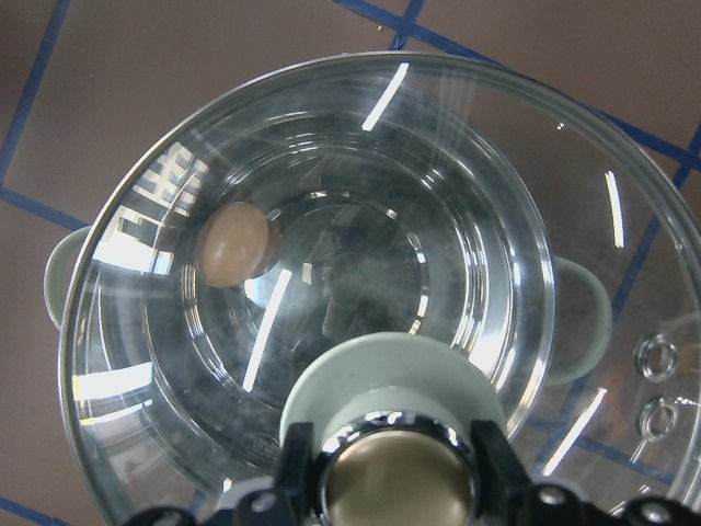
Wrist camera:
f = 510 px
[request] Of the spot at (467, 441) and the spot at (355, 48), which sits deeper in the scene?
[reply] the spot at (355, 48)
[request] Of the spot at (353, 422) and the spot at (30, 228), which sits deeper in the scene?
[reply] the spot at (30, 228)
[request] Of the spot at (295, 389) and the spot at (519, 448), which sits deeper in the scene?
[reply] the spot at (519, 448)
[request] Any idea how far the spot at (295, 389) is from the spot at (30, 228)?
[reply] 335 mm
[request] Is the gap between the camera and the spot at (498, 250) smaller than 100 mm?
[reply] no
